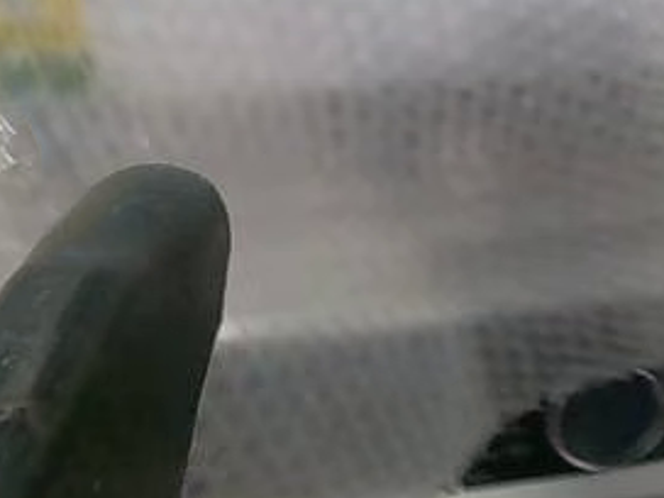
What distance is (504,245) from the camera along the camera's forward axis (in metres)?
0.301

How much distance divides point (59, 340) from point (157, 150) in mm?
195

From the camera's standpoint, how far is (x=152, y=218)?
8.8 centimetres

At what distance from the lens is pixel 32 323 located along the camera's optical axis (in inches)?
2.83

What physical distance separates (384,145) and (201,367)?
175 millimetres

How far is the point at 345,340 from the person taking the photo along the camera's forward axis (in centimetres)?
32.2

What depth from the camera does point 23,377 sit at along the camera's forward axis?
6.8 cm

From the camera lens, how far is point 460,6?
0.765ft

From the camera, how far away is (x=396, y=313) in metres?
0.319

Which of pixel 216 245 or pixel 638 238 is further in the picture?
pixel 638 238

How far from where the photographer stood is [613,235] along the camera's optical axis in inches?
11.81

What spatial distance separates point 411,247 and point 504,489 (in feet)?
0.478

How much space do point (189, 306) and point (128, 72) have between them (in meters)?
0.162

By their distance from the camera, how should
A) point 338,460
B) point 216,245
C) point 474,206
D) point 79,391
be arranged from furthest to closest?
point 338,460, point 474,206, point 216,245, point 79,391

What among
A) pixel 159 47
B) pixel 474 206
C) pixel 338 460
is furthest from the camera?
pixel 338 460

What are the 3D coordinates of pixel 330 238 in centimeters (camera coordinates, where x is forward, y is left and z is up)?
(29.3, 0.0, 0.3)

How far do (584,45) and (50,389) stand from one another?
0.203m

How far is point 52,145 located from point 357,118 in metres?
0.076

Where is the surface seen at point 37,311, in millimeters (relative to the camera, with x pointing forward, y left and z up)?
(73, 20, -4)

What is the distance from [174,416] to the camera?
0.291 feet

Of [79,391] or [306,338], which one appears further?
[306,338]

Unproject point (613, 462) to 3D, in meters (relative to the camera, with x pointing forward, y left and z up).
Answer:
(0.396, -0.114, -0.087)

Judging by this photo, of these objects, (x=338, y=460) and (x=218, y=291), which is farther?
(x=338, y=460)
